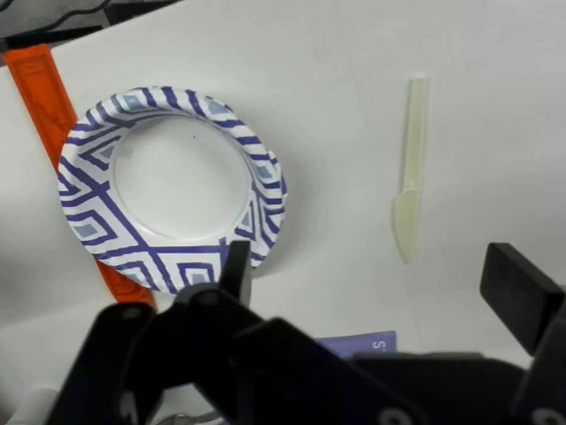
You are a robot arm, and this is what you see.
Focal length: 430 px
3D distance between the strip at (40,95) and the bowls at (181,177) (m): 0.107
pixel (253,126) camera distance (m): 0.306
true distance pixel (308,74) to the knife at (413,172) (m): 0.106
